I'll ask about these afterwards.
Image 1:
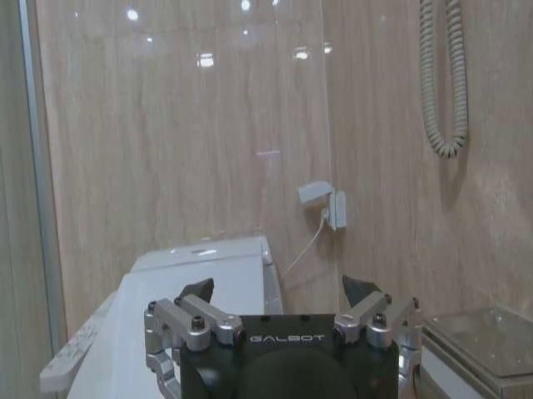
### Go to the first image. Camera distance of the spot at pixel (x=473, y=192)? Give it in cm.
36.0

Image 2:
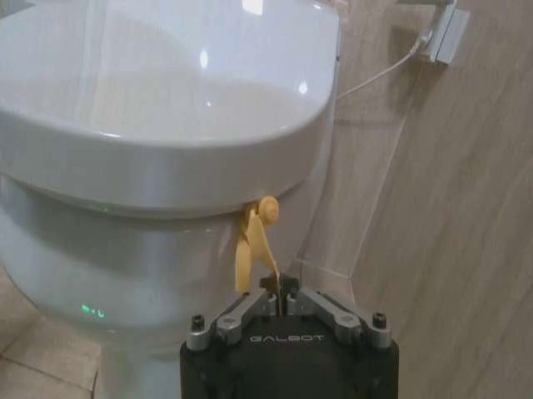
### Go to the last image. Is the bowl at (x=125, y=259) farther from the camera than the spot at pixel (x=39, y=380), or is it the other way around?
spot at pixel (x=39, y=380)

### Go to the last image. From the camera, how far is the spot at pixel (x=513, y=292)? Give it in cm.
36.8

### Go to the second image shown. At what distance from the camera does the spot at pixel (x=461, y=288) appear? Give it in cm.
46.5

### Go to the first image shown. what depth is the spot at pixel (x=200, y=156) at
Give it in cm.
96.8

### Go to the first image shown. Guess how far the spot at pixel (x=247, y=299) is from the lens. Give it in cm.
58.0

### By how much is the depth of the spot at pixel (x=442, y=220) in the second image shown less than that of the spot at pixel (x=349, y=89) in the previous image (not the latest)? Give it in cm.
22.7

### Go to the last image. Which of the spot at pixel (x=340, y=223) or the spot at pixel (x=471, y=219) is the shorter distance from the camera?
spot at pixel (x=471, y=219)

